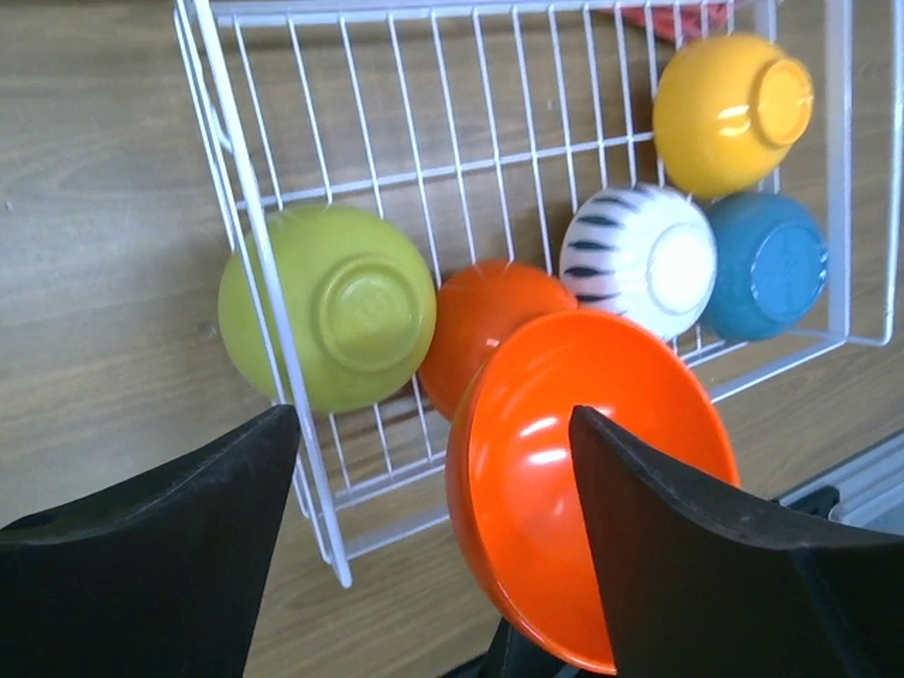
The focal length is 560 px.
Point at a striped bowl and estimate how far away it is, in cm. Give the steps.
Position in the image: (639, 246)
Endpoints: (571, 223), (713, 283)
Span in the image = √((713 - 571)² + (283 - 223)²) = 154 px
Physical span ≈ 9.9 cm
Depth = focal length · physical span / span in the image = 560 · 9.9 / 154 = 36.0 cm
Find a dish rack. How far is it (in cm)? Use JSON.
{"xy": [462, 119], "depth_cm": 36.9}
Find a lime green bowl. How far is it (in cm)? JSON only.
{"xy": [356, 281], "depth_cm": 24.4}
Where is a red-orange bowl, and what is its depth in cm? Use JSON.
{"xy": [554, 356], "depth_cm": 19.4}
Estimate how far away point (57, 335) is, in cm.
28.9
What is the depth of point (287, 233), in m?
0.247
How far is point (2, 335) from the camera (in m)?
0.279
